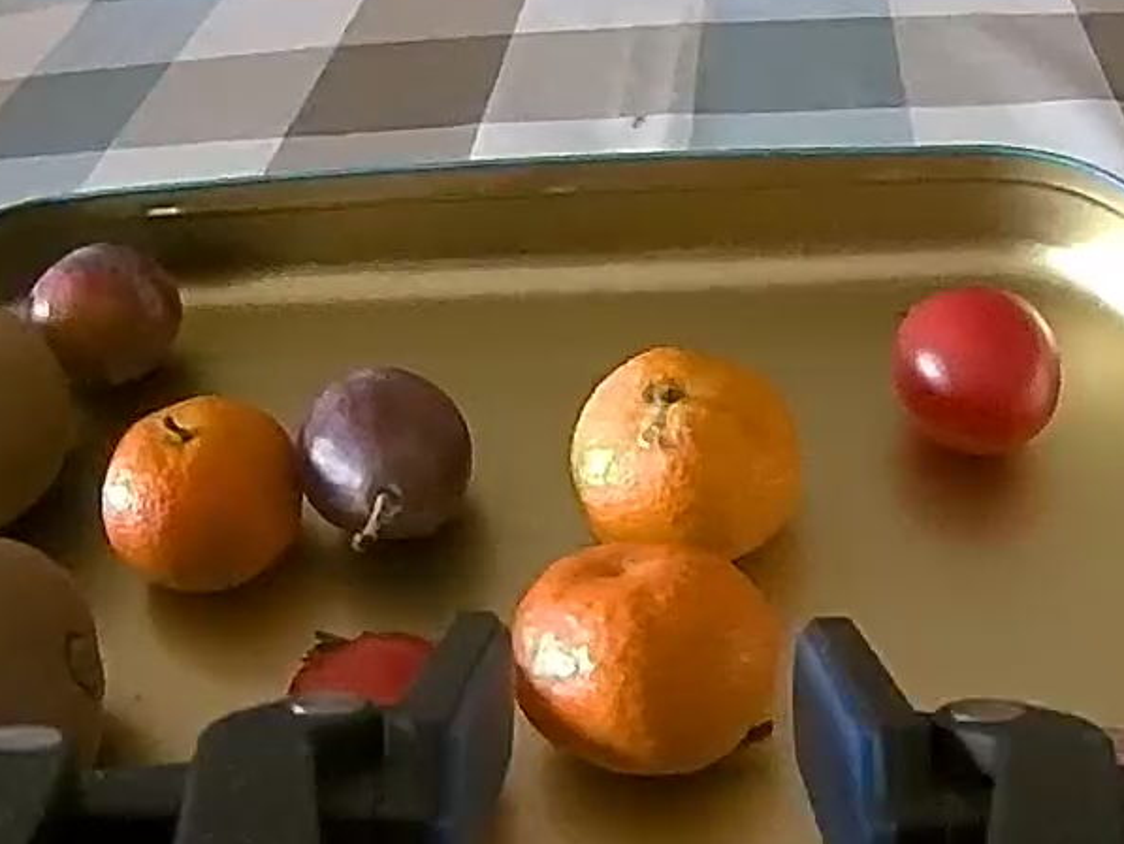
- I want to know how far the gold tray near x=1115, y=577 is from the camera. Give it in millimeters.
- Approx. 262 millimeters
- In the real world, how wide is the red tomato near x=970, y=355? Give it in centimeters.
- Approx. 3.4 centimeters
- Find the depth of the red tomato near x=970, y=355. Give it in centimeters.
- Approx. 28.1 centimeters
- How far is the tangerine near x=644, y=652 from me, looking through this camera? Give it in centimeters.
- Approx. 21.7 centimeters
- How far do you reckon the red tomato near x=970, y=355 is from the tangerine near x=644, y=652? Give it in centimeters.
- Approx. 10.2 centimeters
